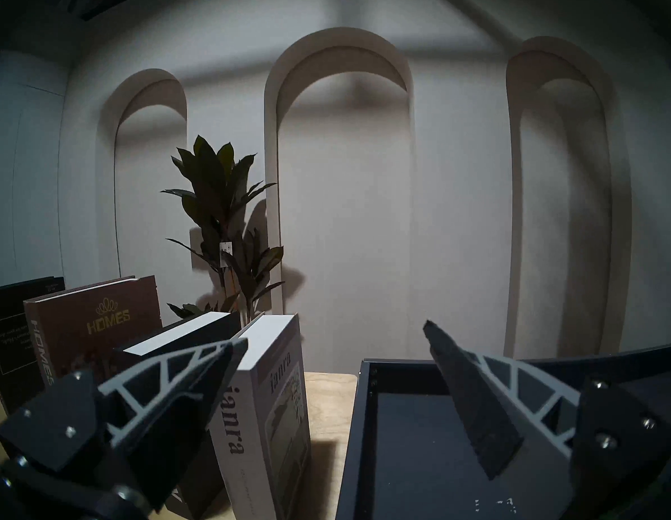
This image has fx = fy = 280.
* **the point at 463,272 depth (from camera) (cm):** 138.0
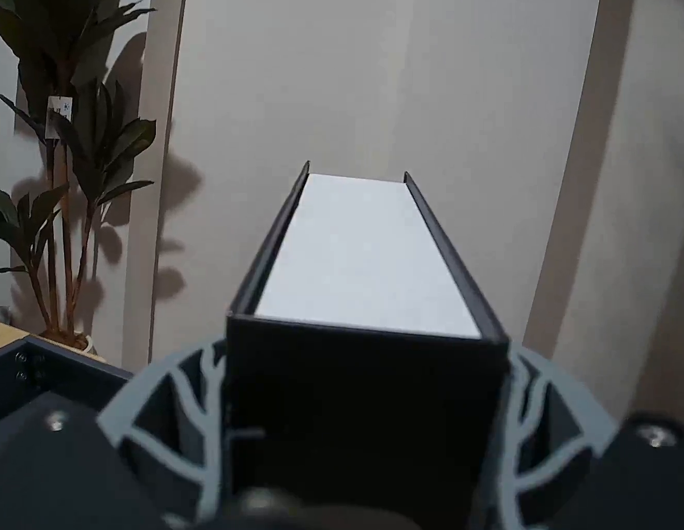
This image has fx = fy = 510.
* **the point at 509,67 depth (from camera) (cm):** 128.1
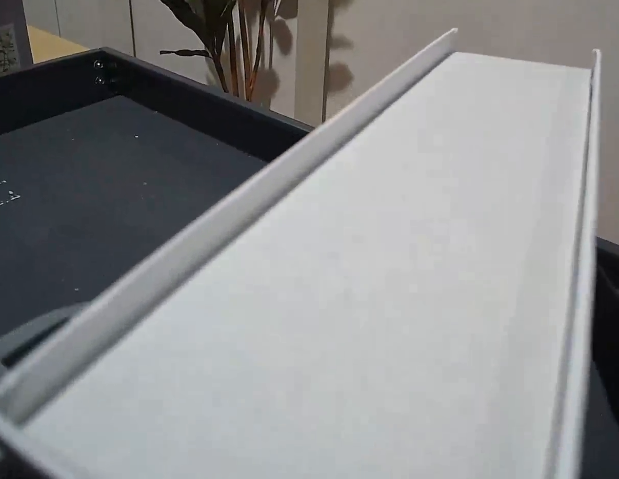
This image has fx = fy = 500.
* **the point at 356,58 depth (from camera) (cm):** 184.4
